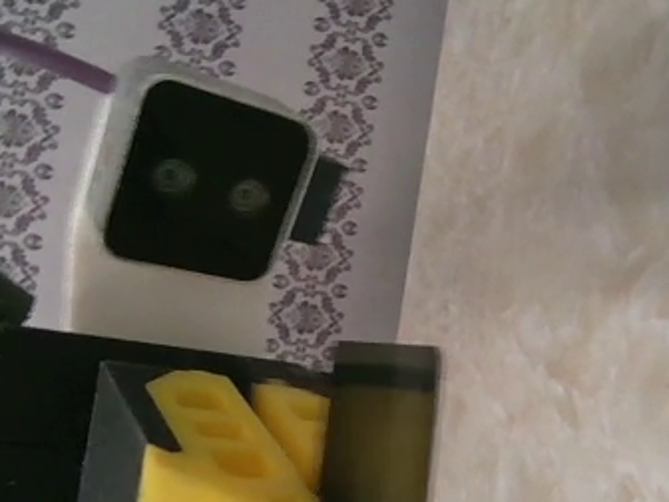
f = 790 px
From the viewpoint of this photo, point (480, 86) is 22.9 in away.
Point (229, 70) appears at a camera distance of 28.5 in.
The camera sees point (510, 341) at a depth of 18.0 in.
